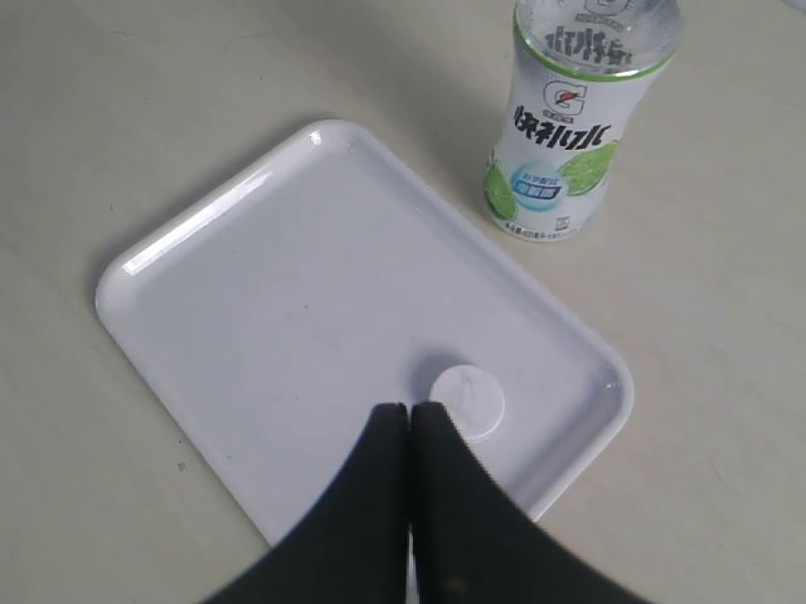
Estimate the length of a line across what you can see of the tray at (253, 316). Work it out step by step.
Physical span ≈ 20.0 cm
Opposite edges: (215, 474), (505, 254)
Span in pixels = √((505 − 215)² + (474 − 254)²) = 364 px
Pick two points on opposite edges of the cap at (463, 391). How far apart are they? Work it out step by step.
Physical span ≈ 4.0 cm
Opposite edges: (444, 370), (497, 427)
Span in pixels = √((497 − 444)² + (427 − 370)²) = 78 px
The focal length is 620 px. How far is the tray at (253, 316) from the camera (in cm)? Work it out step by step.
Distance from the camera = focal length × physical span ÷ span in pixels = 620 × 20.0 ÷ 364 = 34.1 cm
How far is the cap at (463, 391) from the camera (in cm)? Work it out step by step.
Distance from the camera = focal length × physical span ÷ span in pixels = 620 × 4.0 ÷ 78 = 31.8 cm
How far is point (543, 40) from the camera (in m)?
0.258
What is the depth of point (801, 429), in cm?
32.9
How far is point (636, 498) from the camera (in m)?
0.314
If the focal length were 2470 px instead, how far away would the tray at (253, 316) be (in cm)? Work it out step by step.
Distance from the camera = focal length × physical span ÷ span in pixels = 2470 × 20.0 ÷ 364 = 135.7 cm
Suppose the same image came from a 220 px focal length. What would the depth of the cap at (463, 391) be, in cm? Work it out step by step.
Distance from the camera = focal length × physical span ÷ span in pixels = 220 × 4.0 ÷ 78 = 11.3 cm
